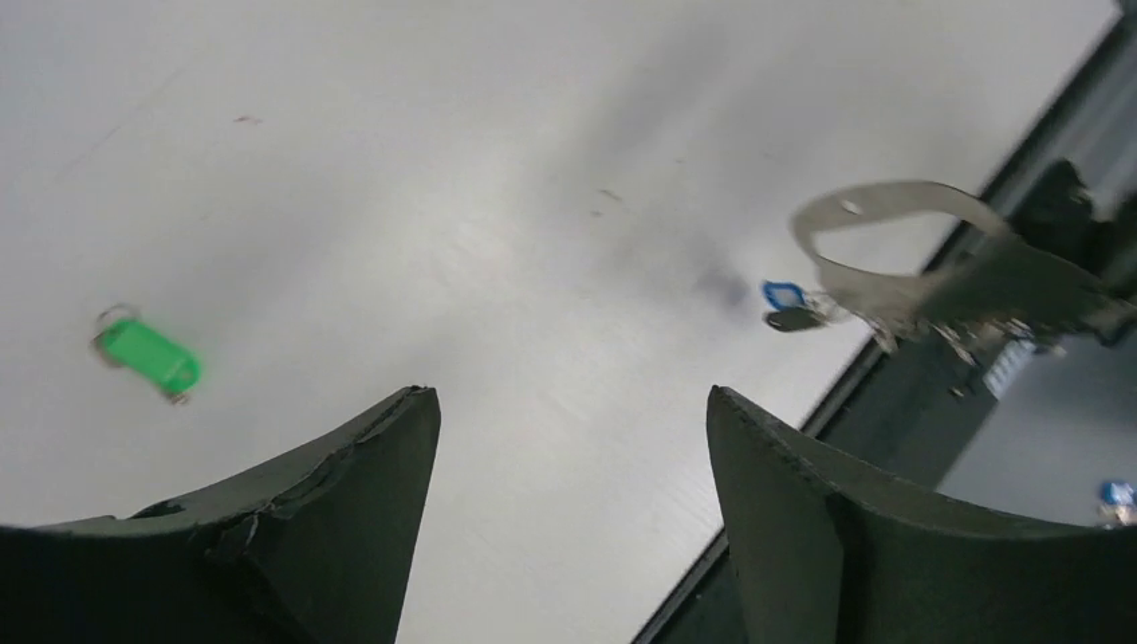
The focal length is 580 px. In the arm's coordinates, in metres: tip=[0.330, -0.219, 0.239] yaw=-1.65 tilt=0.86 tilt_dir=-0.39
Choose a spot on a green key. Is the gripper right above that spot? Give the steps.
Green key: pixel (132, 345)
Where the gripper would land: (455, 332)
Offset right in the picture: about -0.170 m
Offset up in the picture: about -0.004 m
Picture right, in the arm's axes = (cos(yaw), sin(yaw)) = (cos(-1.65), sin(-1.65)) = (-0.079, -0.997)
Picture up, in the arm's axes = (-sin(yaw), cos(yaw)) = (0.997, -0.079)
Move = offset right * picture right + offset up * picture up = -0.170 * (-0.079, -0.997) + (-0.004) * (0.997, -0.079) = (0.009, 0.170) m
Target = tip + move = (0.330, -0.219) + (0.009, 0.170) = (0.339, -0.049) m
Length of the move = sqrt(0.009^2 + 0.170^2) = 0.170 m
Lined up (within 0.02 m)? 0.170 >= 0.02, so no
